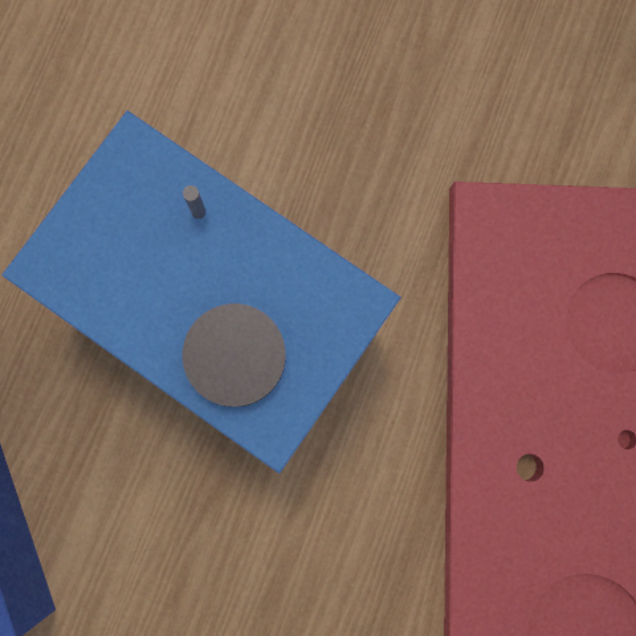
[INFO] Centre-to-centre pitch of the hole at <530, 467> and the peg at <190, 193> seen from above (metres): 0.135
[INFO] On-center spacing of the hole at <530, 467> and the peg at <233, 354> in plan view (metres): 0.107
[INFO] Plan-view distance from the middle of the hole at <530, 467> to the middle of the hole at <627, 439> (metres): 0.037
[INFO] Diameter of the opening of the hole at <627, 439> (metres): 0.007
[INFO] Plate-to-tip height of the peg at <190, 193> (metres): 0.019
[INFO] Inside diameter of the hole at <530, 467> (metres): 0.010
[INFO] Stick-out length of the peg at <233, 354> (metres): 0.006
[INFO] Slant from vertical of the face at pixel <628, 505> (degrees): 90
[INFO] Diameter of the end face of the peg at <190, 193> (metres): 0.004
